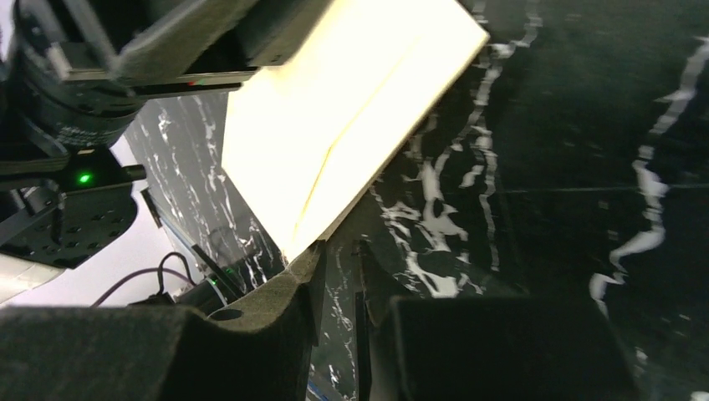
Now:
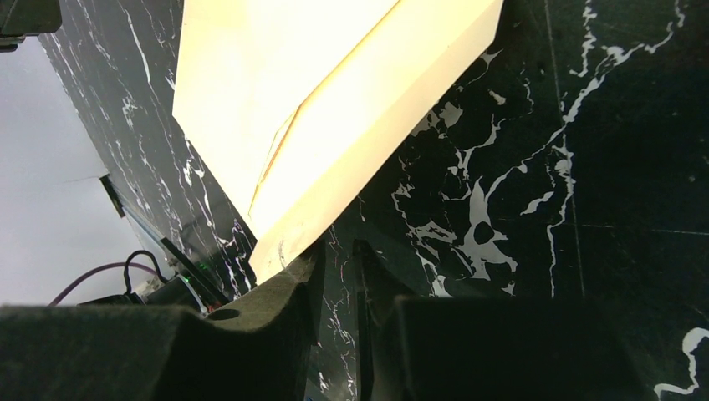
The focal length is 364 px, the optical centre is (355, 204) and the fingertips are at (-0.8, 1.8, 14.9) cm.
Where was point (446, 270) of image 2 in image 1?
[415, 245]
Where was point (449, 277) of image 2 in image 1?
[419, 253]
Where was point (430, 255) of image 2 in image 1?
[401, 233]
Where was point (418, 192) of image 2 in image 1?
[386, 176]
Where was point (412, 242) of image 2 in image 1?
[386, 223]
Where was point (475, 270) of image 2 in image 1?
[436, 243]
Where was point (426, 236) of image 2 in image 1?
[397, 216]
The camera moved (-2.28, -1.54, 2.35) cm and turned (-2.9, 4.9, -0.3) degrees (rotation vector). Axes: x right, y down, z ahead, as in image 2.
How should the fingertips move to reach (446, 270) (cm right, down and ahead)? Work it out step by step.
In image 1: (415, 245)
Lens distortion: small
Corrected for the turn = (415, 245) rotated by (2.9, -4.9, 0.3) degrees = (383, 226)
Disparity in x = 383 - 446 = -63 px
Pixels from centre = 383 - 355 = 28 px
Depth = (focal length * move right - pixels from centre * move ahead) / disparity = (364 * (-2.28) - 28 * 2.35) / (-63) = (-829.92 - 65.8) / (-63) = -895.72 / (-63) = 14.2 cm
Right of the camera = (x - centre x) * depth / focal length = (446 - 355) * 14.2 / 364 = 3.6 cm
Down from the camera = (y - centre y) * depth / focal length = (270 - 204) * 14.2 / 364 = 2.6 cm
From the fingertips = (right, down, depth) - fingertips = (3.6, 2.6, 14.2) - (-0.8, 1.8, 14.9) = (4.4, 0.8, -0.7) cm
Would the fingertips close on that exact spot? maybe
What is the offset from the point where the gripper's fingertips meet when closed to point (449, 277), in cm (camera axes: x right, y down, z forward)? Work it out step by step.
In image 1: (419, 253)
Lens distortion: small
Corrected for the turn = (419, 253) rotated by (2.9, -4.9, 0.3) degrees = (387, 234)
Disparity in x = 387 - 449 = -62 px
Pixels from centre = 387 - 355 = 32 px
Depth = (focal length * move right - pixels from centre * move ahead) / disparity = (364 * (-2.28) - 32 * 2.35) / (-62) = (-829.92 - 75.2) / (-62) = -905.12 / (-62) = 14.6 cm
Right of the camera = (x - centre x) * depth / focal length = (449 - 355) * 14.6 / 364 = 3.8 cm
Down from the camera = (y - centre y) * depth / focal length = (277 - 204) * 14.6 / 364 = 2.9 cm
From the fingertips = (right, down, depth) - fingertips = (3.8, 2.9, 14.6) - (-0.8, 1.8, 14.9) = (4.6, 1.1, -0.3) cm
Would the fingertips close on that exact spot? maybe
